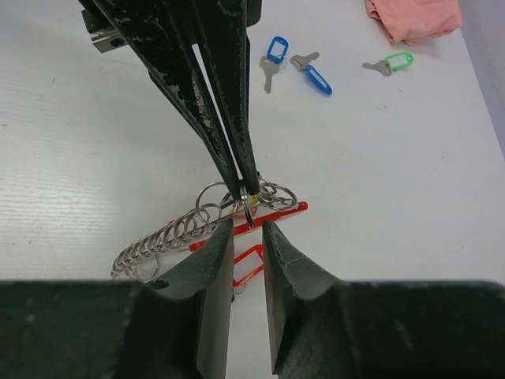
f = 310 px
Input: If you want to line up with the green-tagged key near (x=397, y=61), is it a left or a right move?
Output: right
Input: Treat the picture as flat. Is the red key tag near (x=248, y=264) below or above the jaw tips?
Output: below
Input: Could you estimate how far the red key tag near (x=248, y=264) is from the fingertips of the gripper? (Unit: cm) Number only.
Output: 14.3
